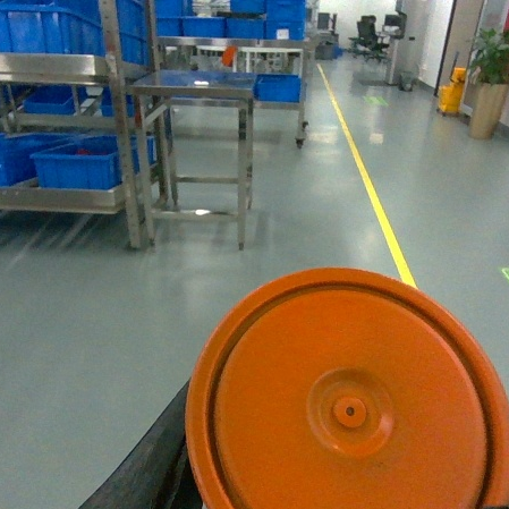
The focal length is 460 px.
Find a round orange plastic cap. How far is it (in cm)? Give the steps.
Pixel: (349, 408)
Edge pixels: (187, 406), (508, 406)
Size in the image = 508 − 187 = 321 px
Actual size ≈ 4.8 cm
Depth = focal length × actual size ÷ size in the image = 460 × 4.8 ÷ 321 = 6.9 cm
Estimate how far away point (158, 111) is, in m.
2.255
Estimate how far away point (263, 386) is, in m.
0.069
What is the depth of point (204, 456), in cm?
6.7
